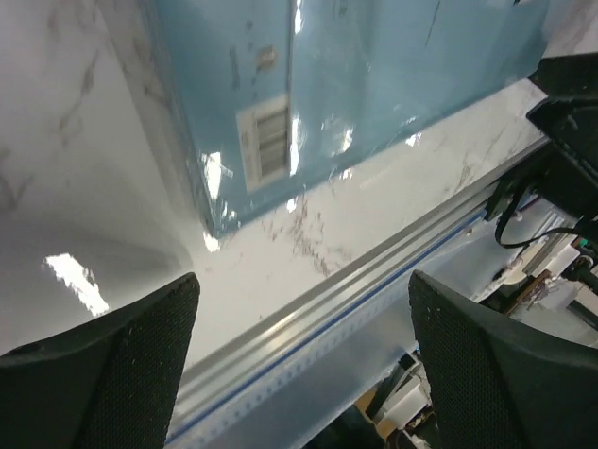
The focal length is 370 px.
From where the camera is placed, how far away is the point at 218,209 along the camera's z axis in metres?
0.130

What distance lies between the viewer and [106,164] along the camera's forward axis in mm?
105

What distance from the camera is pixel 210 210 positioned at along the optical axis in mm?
129

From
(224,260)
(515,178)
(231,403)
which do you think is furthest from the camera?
(515,178)

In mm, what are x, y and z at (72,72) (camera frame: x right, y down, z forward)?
(-53, -35, 86)

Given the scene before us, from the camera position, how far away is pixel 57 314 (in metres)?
0.129

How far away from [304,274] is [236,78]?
0.495ft

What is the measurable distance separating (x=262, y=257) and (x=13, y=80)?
126 mm

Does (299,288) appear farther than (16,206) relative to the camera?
Yes

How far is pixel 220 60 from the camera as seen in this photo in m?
0.094

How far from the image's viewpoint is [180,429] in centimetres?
26.5

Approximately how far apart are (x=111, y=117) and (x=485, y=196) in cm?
36.8

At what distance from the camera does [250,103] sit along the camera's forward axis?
0.353ft

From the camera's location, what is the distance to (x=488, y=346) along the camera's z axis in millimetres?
79

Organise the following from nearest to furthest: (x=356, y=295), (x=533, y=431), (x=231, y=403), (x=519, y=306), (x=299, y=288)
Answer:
1. (x=533, y=431)
2. (x=299, y=288)
3. (x=231, y=403)
4. (x=356, y=295)
5. (x=519, y=306)

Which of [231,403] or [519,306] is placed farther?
[519,306]

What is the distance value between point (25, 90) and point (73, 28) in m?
0.017

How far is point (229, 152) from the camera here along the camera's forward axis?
11.5 cm

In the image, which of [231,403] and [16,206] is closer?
[16,206]

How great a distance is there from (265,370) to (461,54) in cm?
25.3

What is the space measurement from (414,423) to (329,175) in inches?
39.62

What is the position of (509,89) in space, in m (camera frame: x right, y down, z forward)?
(0.142, -0.091, 0.244)

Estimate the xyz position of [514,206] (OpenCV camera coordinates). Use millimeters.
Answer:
(245, -20, 414)
